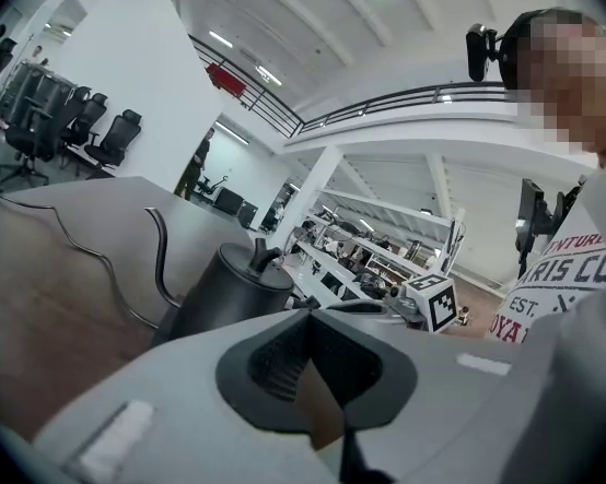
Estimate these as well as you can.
Distance, the spot at (371, 92) to the spot at (415, 245)? Report lengths in centimetres.
452 cm

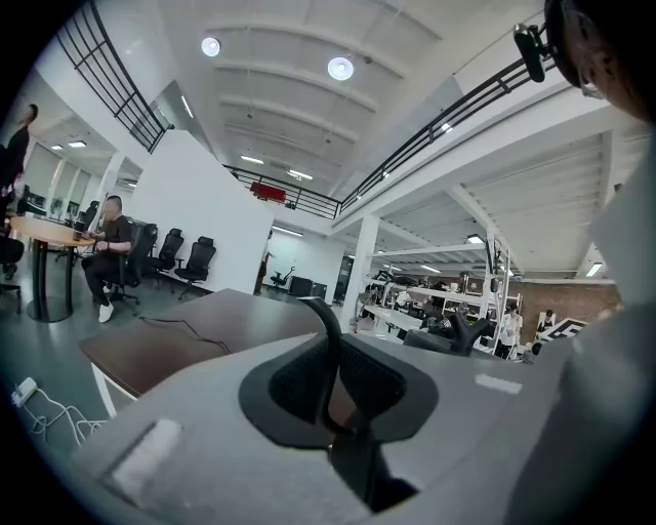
Distance, the spot at (439, 236) to the spot at (373, 324)? Report lengths in centimetres.
256 cm

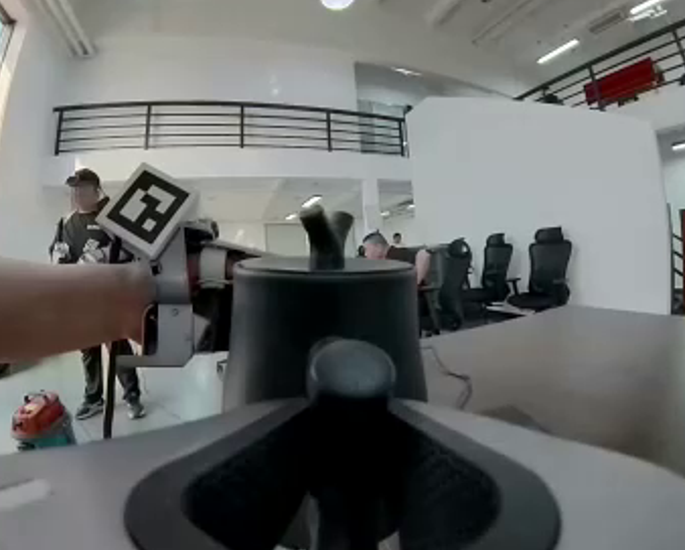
Distance, the spot at (260, 149) to the spot at (227, 230)? Report lengths in centimetres.
414 cm

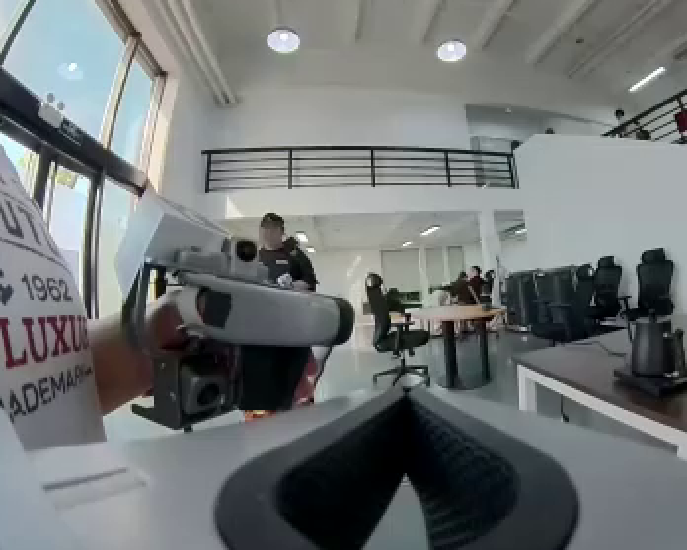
Distance, the spot at (423, 209) to the spot at (299, 213)? Report lengths in centimetres.
201 cm

